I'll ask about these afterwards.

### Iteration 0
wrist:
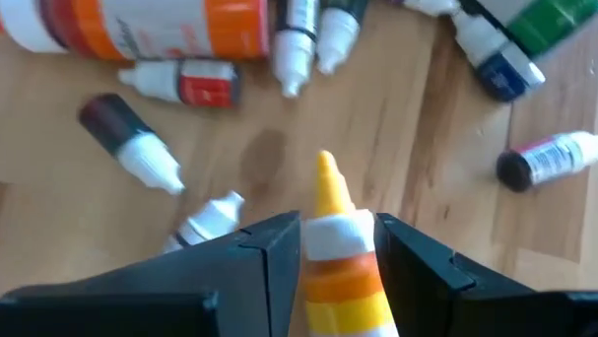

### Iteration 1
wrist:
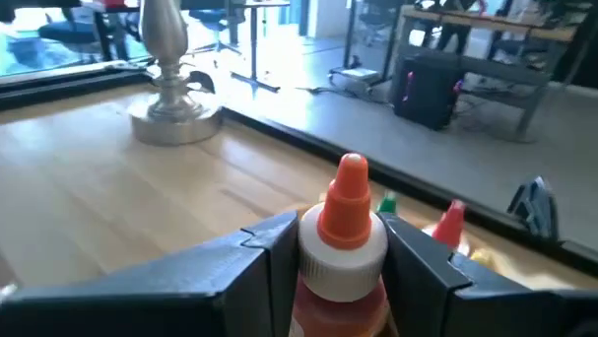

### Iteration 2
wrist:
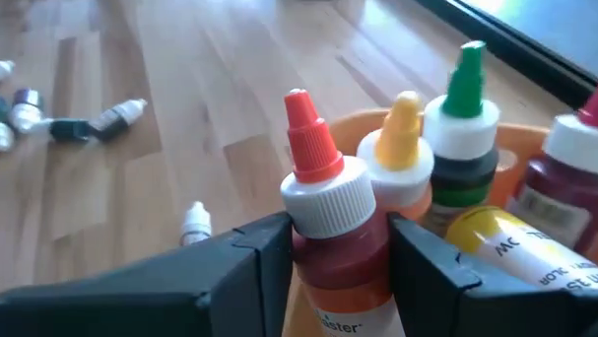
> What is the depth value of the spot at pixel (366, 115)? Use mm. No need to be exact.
152 mm
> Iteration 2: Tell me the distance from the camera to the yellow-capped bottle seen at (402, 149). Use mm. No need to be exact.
102 mm
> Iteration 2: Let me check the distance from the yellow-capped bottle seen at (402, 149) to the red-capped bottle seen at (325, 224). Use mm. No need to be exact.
36 mm
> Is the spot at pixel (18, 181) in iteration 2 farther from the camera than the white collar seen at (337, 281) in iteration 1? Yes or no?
yes
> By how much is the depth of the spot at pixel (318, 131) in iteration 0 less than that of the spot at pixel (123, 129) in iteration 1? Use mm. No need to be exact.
335 mm
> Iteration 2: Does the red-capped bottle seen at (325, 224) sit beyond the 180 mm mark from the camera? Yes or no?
no
